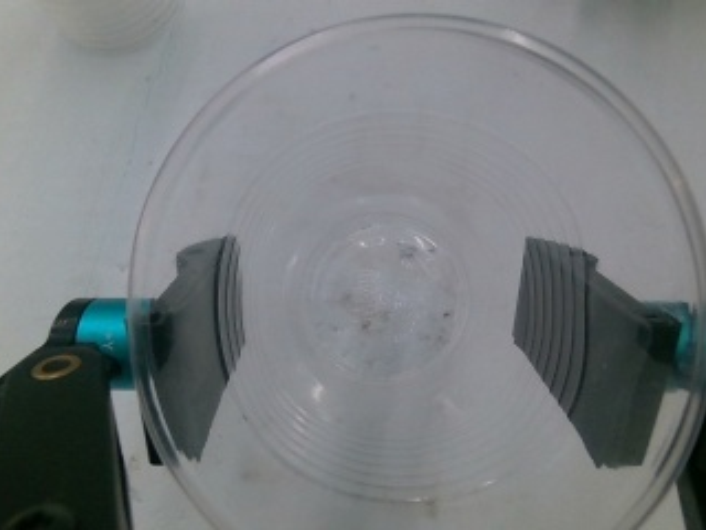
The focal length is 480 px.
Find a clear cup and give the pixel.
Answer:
(415, 274)

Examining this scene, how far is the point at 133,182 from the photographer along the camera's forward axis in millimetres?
225

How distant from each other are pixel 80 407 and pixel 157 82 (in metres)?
0.223

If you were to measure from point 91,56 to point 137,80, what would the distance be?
0.033 m

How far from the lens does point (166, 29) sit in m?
0.252

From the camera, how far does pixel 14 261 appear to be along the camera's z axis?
216 millimetres

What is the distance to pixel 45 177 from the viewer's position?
0.749 ft

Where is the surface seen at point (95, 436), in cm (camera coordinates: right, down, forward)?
(-3.1, 2.1, 5.7)

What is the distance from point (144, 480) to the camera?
0.183m

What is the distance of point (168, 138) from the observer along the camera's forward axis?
231 mm

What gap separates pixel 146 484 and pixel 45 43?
0.775ft

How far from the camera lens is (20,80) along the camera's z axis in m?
0.248

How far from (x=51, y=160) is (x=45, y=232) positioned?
39 mm

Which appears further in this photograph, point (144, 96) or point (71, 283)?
point (144, 96)

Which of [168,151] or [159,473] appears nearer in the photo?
[159,473]

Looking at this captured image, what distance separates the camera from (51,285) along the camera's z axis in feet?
0.691

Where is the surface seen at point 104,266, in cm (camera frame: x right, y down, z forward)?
(-11.2, 0.0, 21.2)

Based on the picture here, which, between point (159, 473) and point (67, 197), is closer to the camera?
point (159, 473)
